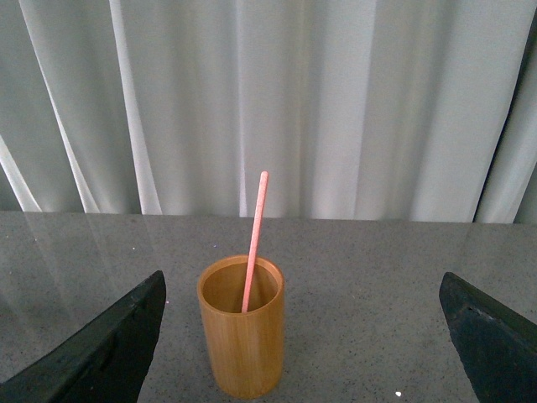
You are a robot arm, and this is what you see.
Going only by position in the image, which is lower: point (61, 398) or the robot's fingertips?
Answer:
In the image, point (61, 398) appears lower than the robot's fingertips.
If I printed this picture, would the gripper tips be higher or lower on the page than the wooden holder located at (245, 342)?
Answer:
The gripper tips are higher in the picture.
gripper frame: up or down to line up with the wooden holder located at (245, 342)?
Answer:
Move the gripper down.
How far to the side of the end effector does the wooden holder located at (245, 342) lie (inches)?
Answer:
1.2 inches left, roughly.
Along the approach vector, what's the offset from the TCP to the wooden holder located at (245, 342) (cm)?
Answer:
Roughly 12.2 centimeters.
